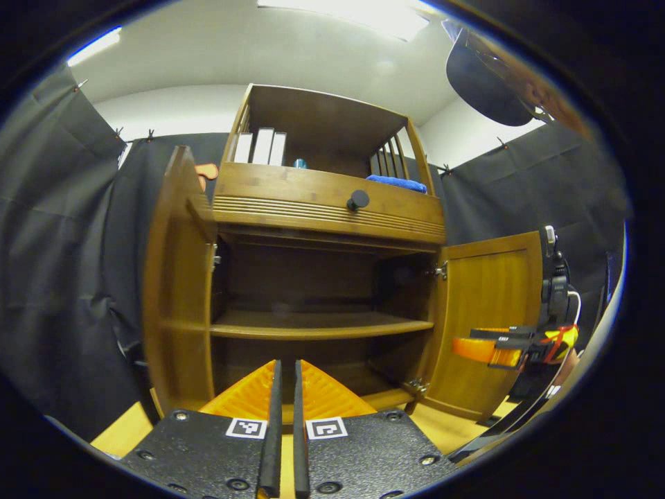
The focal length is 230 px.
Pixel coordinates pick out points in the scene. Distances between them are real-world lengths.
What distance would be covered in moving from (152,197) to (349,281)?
100.9 cm

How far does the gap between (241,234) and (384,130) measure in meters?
0.715

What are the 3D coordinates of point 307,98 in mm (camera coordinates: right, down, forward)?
(-54, -581, 584)

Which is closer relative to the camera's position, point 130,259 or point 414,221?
point 414,221

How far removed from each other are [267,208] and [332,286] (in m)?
0.489

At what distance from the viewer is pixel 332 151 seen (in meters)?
0.901

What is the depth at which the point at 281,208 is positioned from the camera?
0.425m

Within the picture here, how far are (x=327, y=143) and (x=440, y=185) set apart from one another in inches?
31.11

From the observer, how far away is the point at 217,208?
37.9 centimetres

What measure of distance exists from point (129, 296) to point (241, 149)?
90.4 centimetres

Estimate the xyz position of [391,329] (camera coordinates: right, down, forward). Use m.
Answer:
(0.150, 0.216, 0.494)

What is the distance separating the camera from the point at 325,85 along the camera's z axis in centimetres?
144.1

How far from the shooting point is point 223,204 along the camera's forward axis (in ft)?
1.258

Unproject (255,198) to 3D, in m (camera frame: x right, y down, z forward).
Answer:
(-0.149, -0.116, 0.410)

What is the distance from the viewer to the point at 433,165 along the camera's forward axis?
1233mm

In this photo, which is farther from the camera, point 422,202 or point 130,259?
point 130,259

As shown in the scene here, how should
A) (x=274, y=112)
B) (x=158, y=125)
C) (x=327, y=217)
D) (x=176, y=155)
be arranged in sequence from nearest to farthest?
(x=176, y=155) < (x=327, y=217) < (x=274, y=112) < (x=158, y=125)

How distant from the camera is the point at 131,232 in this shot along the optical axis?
72.1 cm

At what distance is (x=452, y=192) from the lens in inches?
47.95

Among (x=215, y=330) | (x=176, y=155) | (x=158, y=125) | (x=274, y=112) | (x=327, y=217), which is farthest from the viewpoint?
(x=158, y=125)

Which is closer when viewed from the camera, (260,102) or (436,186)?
(260,102)

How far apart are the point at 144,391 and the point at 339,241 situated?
1.286m

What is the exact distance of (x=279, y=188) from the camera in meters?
0.430
